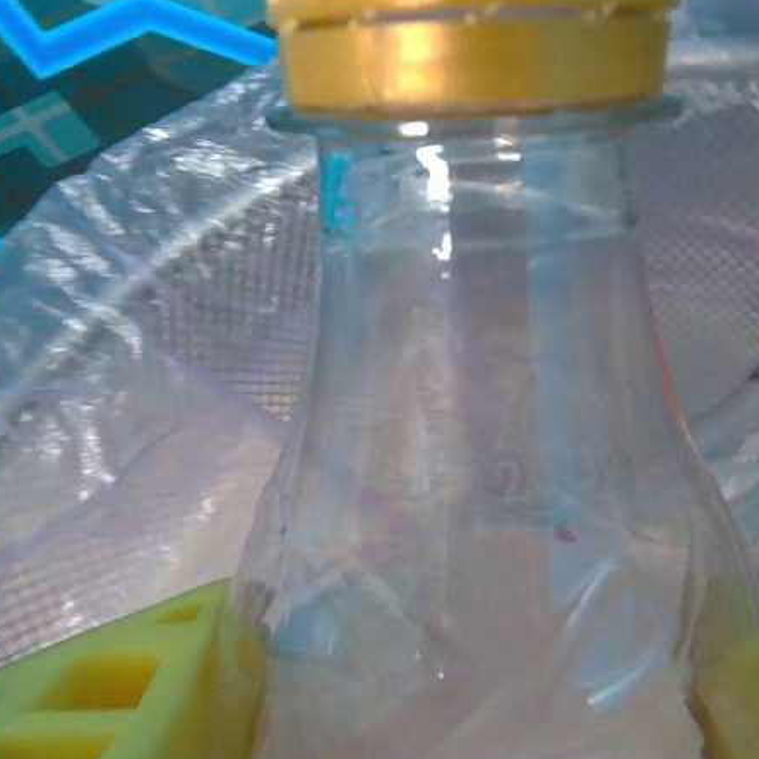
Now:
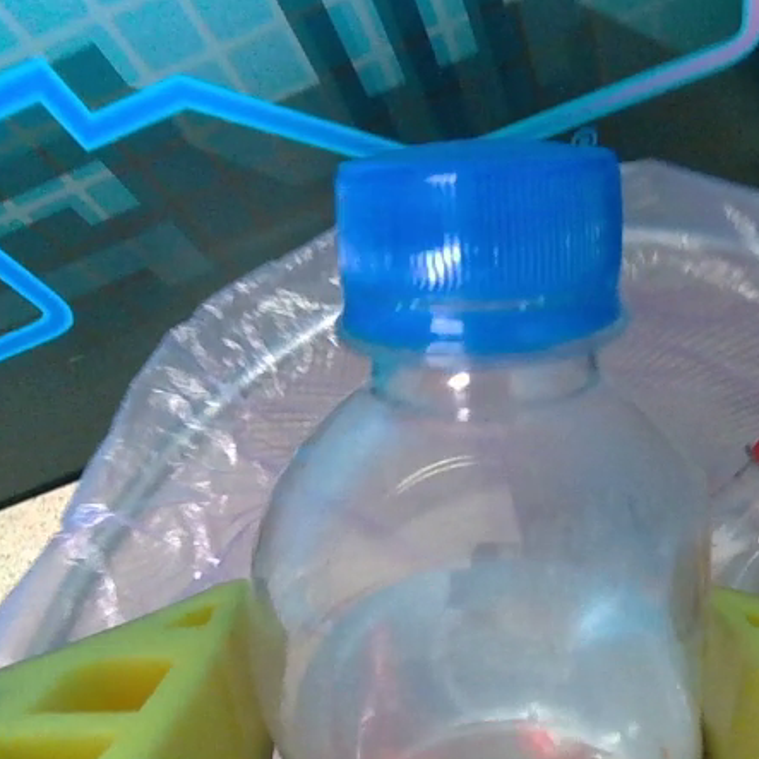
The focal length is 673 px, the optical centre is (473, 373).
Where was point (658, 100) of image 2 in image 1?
hidden
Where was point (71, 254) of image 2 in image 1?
[28, 203]
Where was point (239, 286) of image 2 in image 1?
[150, 134]
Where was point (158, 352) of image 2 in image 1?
[39, 206]
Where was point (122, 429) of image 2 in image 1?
out of view
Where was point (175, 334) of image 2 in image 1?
[64, 188]
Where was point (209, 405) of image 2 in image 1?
[109, 280]
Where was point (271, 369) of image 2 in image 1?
[193, 242]
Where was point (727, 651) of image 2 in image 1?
on the gripper
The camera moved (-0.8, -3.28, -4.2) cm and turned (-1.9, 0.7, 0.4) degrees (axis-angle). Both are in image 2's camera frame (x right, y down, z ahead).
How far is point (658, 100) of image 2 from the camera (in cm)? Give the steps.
In image 1: hidden, so can't triangulate
Depth by eye ≈ 41.6 cm
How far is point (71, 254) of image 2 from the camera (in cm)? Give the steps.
In image 1: (28, 203)
Lens distortion: small
With the camera's turn undone = (28, 203) rotated by (1.9, -0.7, -0.4) degrees = (11, 181)
Disparity in y = 181 − 254 = -73 px
Pixels from centre = 181 − 373 = -192 px
Depth = (focal length × move down − pixels from centre × move ahead) / disparity = (673 × (-3.28) − (-192) × (-4.2)) / (-73) = (-2207.44 − 806.4) / (-73) = -3013.84 / (-73) = 41.3 cm
